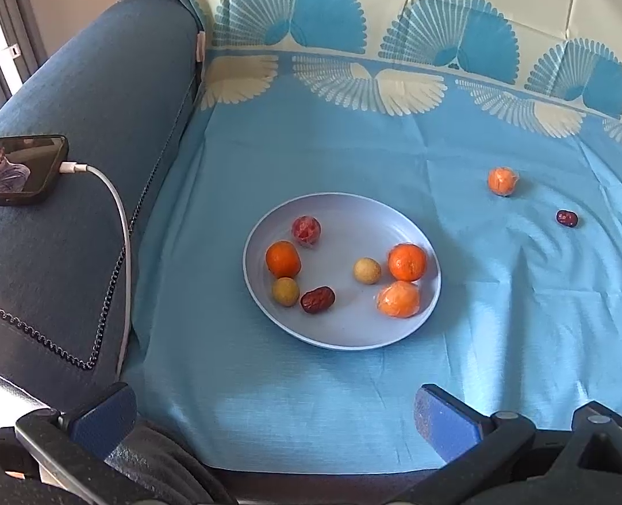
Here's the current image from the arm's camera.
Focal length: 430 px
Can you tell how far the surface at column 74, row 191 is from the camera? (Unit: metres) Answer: 0.304 metres
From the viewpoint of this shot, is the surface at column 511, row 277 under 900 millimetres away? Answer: yes
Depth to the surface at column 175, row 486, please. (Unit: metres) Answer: 0.254 metres
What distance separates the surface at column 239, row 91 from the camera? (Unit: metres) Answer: 0.657 metres
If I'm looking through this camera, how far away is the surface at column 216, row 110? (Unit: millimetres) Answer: 610 millimetres
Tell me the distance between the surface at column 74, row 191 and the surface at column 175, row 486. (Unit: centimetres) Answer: 24.0 centimetres
